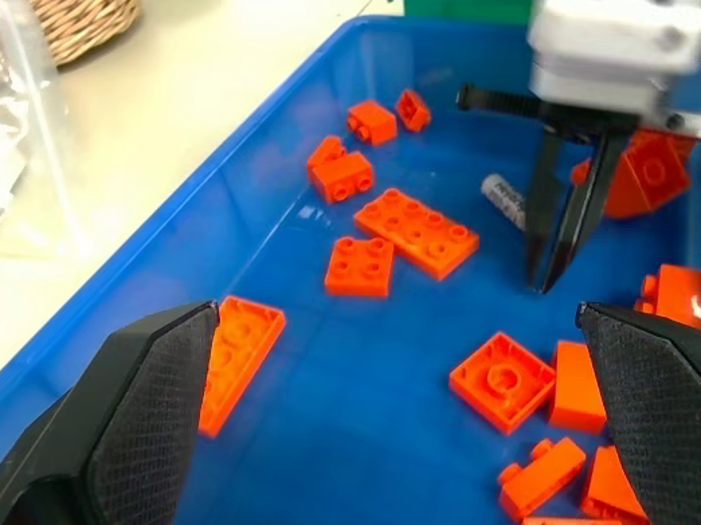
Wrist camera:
In this image, the depth of the wide bright-blue plastic bin at [322, 396] is roughly 22.1 cm.
The range from the camera to the surface at [234, 424] is 21.7 cm.
Measured in 3D, the distance from the thin silver-grey battery at [502, 199] to the wide bright-blue plastic bin at [322, 396] is 13.5 cm.
The distance between the lens and the thin silver-grey battery at [502, 199] is 27.1 cm.
In this image, the surface at [466, 368] is behind the surface at [638, 104] by roughly 4.0 cm.
Depth comparison of the surface at [325, 325] and the surface at [335, 520]: the farther is the surface at [325, 325].
The photo places the surface at [177, 275] at a depth of 23.4 cm.
